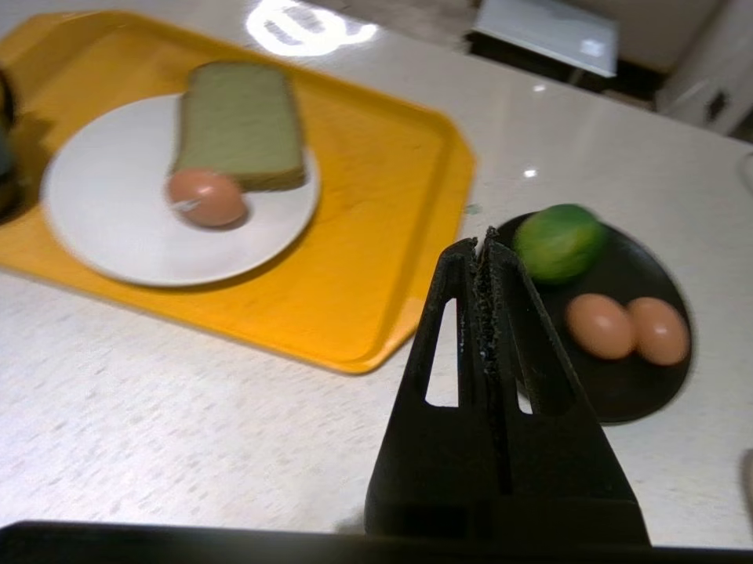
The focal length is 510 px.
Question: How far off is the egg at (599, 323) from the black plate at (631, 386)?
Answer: They're about 6.0 centimetres apart.

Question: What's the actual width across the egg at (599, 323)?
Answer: 4.5 centimetres wide.

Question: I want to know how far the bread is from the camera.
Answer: 42.9 centimetres or so.

